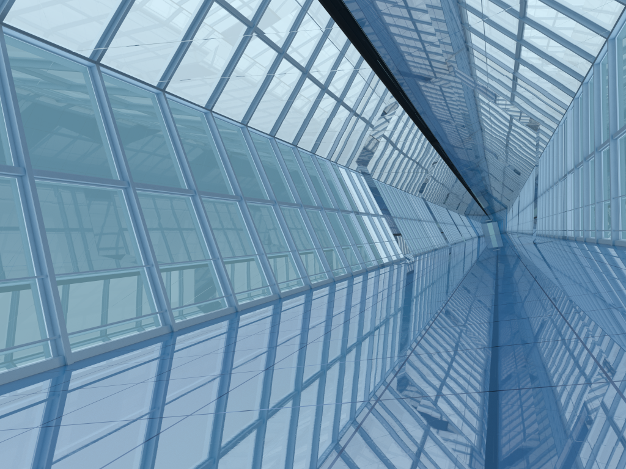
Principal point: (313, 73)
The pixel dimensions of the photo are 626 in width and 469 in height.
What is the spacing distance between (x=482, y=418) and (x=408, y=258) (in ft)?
66.1

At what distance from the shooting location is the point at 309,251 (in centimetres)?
3088

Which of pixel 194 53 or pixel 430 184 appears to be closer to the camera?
pixel 194 53

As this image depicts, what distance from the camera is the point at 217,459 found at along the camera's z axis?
1.98 meters

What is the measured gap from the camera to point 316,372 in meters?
3.23

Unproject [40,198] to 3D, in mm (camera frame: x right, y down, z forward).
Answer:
(-23803, 10946, 45135)

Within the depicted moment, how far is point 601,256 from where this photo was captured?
28.0 feet

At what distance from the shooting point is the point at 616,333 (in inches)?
119

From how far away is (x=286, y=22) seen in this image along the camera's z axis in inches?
275

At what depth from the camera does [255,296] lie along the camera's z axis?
31.3 metres

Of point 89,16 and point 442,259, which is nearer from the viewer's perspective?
point 89,16

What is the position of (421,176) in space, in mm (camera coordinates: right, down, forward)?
(5706, 5411, 27215)

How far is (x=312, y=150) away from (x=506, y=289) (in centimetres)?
1322

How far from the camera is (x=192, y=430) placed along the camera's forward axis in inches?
94.7

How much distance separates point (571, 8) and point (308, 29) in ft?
17.4

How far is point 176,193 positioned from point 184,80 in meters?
2.16

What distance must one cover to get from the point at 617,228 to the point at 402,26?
7393mm

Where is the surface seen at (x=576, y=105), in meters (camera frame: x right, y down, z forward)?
(8.91, 1.08, 17.49)

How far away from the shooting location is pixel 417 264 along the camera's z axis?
667 inches

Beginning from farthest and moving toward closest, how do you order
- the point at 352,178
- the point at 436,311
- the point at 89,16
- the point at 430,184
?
the point at 430,184 → the point at 352,178 → the point at 89,16 → the point at 436,311

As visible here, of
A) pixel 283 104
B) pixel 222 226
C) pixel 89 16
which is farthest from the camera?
pixel 222 226

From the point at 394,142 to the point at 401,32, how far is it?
9364 millimetres

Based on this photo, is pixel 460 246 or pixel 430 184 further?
pixel 460 246
